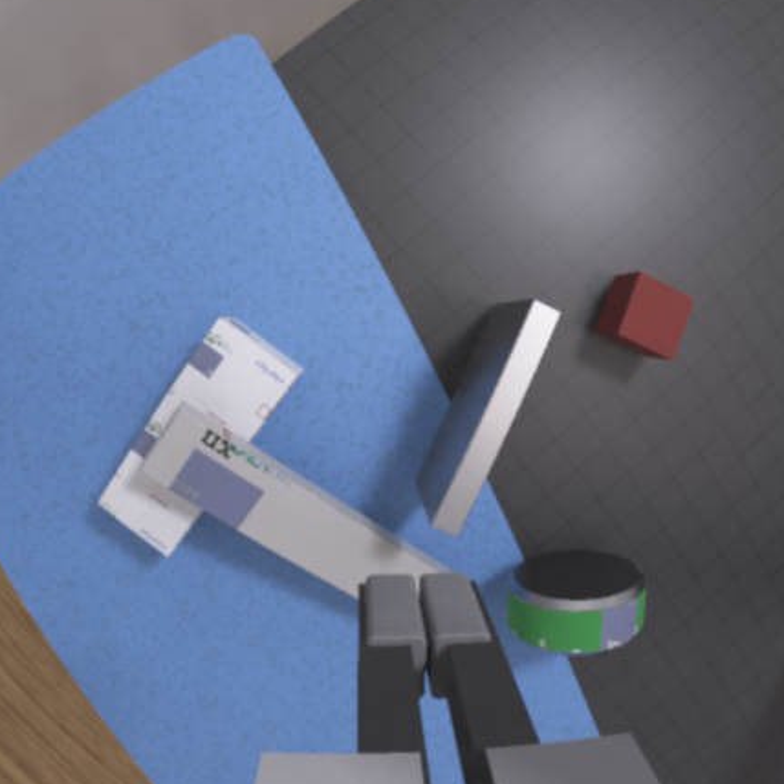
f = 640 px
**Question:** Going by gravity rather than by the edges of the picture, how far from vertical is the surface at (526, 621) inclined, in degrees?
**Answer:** 29 degrees

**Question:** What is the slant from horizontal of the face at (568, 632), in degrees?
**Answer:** 23 degrees

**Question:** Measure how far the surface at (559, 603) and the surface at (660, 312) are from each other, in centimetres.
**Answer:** 17.6 cm

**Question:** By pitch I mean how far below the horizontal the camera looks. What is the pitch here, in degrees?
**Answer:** 83 degrees

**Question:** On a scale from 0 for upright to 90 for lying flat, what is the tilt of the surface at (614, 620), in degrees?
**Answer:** 77 degrees

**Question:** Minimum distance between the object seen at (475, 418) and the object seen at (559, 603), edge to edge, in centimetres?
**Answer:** 6.2 cm

